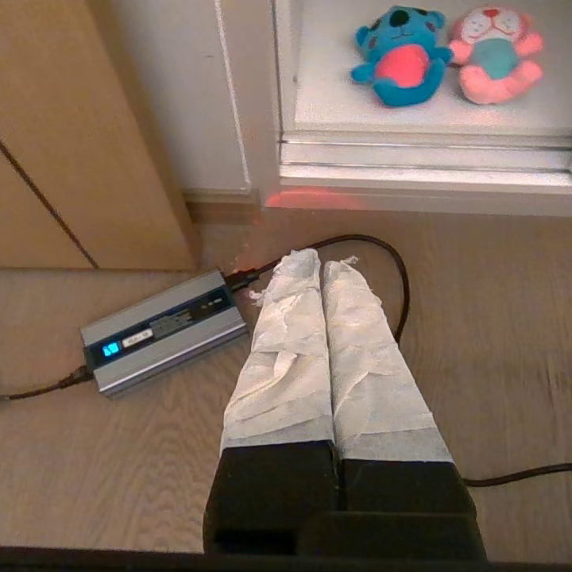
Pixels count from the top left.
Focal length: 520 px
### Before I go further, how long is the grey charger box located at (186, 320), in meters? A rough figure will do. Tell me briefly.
Tip to tip, the grey charger box located at (186, 320) measures about 0.23 meters.

